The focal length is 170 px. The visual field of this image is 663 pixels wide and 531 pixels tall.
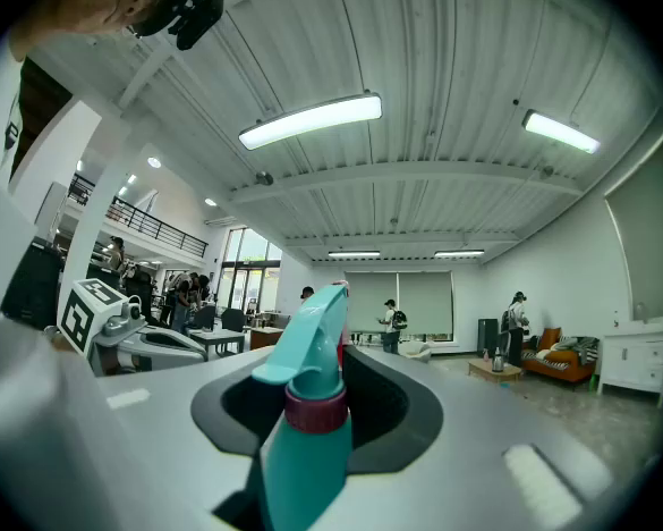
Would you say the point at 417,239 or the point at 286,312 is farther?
the point at 286,312

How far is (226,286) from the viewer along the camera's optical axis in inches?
249.34

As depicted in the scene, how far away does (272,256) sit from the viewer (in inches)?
240.16

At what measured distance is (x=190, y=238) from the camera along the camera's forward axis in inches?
256.39

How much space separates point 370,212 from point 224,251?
21.548 ft

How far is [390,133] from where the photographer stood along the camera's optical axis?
57.32 inches

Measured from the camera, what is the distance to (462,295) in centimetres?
455.1

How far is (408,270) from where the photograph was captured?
5.275 meters

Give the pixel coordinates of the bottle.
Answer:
[306, 457]

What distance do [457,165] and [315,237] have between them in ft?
10.153

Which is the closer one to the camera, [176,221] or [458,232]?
[458,232]

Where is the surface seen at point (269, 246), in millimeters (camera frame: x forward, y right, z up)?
(6236, -2365, 716)

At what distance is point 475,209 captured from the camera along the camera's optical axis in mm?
2461

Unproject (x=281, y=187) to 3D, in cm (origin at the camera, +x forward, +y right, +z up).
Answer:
(209.2, -64.9, 103.1)

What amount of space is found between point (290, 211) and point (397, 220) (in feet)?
6.548

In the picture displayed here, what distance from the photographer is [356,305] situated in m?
5.499

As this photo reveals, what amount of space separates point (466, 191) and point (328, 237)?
9.363 feet
